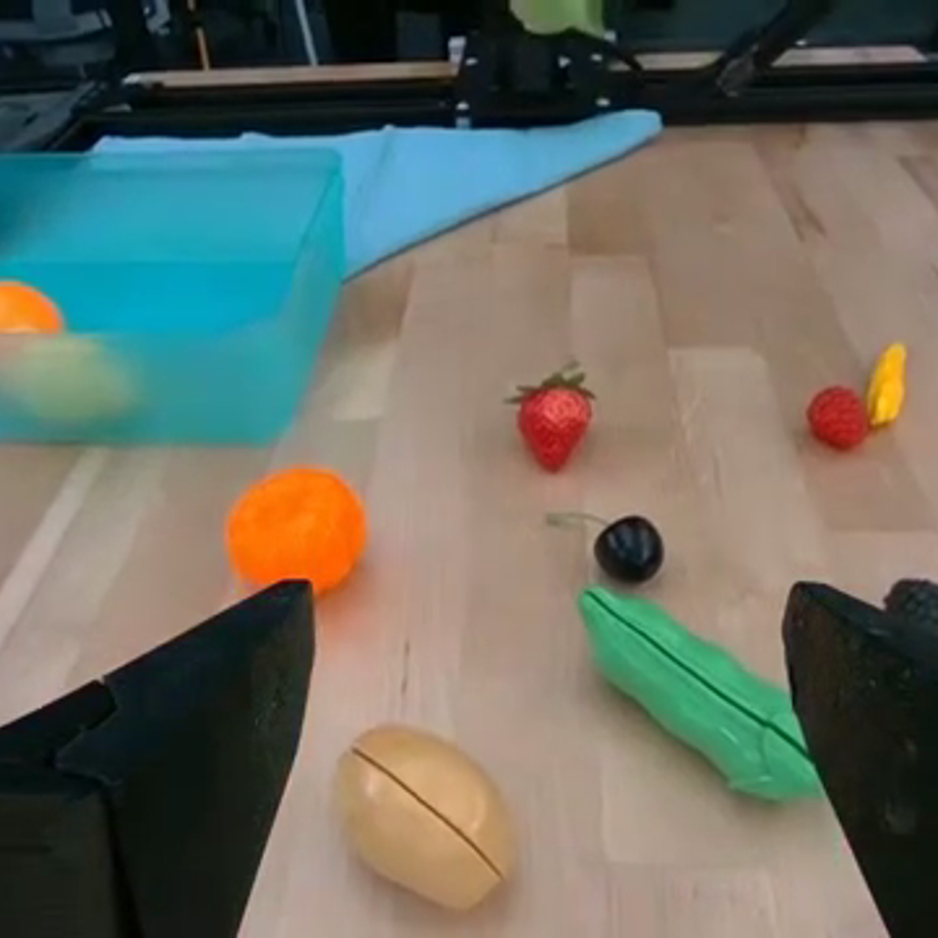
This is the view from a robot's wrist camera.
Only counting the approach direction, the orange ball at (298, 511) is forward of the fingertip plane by 183mm.
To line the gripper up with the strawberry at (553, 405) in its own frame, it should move 26mm right and 38mm down.
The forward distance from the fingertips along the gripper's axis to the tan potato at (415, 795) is 83mm.
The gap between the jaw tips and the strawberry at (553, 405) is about 255mm.
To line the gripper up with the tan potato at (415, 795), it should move 24mm left and 99mm down.
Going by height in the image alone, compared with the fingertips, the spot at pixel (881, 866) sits lower.
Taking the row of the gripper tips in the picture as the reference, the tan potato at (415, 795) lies below it.
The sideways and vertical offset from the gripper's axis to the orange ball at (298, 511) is 71mm left and 59mm down.
